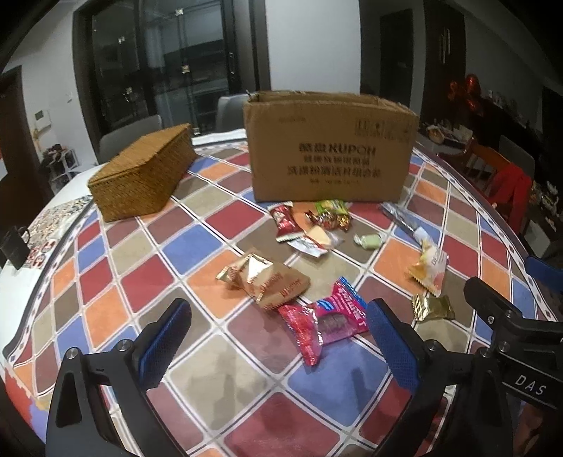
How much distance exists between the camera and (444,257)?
0.20 metres

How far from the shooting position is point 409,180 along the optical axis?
1.230 feet

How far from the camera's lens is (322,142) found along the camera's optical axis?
0.25m

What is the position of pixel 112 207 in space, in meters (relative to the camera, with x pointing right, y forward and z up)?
(-0.310, 0.314, 0.058)

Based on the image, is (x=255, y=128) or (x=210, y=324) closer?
(x=210, y=324)

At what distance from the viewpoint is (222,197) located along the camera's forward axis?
35.1cm

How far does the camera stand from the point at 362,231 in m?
0.27

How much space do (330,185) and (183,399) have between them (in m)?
0.31

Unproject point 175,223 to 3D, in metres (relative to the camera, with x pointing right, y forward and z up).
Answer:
(-0.162, 0.310, 0.025)

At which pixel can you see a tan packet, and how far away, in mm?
(271, 281), 184 mm

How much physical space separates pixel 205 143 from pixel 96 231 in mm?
417

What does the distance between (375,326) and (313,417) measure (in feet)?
0.33

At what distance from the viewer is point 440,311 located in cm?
17.2

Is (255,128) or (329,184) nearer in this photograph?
(255,128)

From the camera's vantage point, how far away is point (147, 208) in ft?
1.08

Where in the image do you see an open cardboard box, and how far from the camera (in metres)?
(330,148), 0.257 metres

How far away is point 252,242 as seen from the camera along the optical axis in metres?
0.27

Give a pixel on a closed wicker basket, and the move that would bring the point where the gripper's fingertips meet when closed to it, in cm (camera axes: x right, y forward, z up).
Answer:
[140, 172], offset (-22.1, 15.3, 14.1)

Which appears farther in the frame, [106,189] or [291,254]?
[106,189]

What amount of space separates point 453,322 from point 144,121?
3.632ft

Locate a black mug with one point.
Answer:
(12,246)

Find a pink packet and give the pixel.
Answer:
(327, 323)
